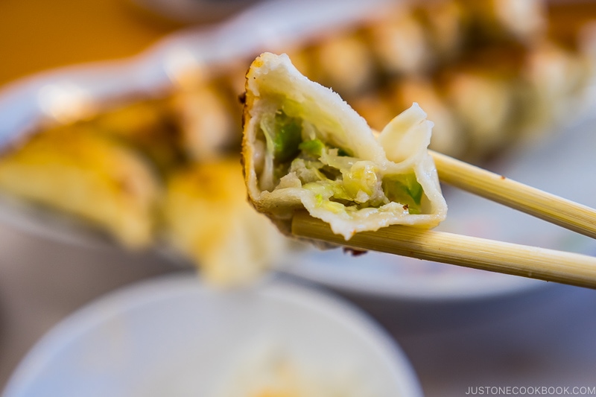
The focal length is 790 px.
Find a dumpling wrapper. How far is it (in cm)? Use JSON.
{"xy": [333, 157], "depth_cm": 14.5}
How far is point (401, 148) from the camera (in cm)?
14.5
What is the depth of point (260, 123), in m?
0.142
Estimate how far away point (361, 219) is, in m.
0.132
